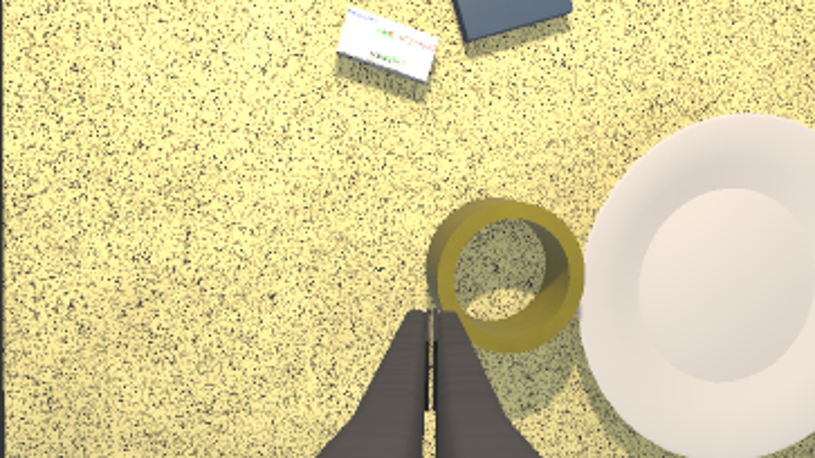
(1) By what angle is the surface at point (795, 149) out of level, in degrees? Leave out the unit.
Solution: 21
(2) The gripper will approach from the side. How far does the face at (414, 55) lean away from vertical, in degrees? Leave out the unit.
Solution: 90
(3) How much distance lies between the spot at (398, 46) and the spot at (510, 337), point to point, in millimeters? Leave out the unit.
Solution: 199
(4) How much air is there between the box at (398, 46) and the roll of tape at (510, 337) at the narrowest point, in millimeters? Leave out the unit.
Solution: 86
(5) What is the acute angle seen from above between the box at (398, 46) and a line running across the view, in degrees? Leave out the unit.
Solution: 17
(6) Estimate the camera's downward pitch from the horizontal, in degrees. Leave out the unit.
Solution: 81
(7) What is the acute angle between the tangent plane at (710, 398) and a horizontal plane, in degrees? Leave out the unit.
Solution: 18
